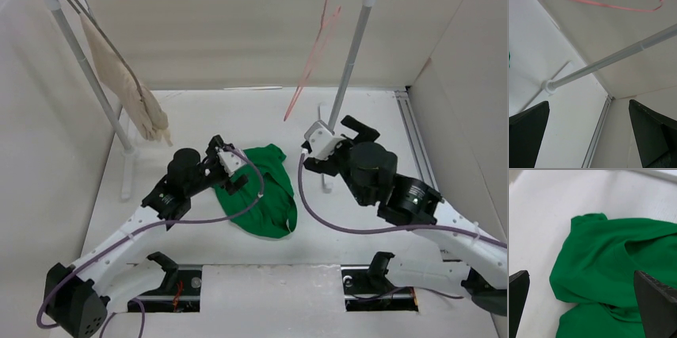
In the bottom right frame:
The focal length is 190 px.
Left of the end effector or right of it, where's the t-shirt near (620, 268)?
Confirmed: right.

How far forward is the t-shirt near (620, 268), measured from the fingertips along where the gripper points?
Around 7.5 centimeters forward.

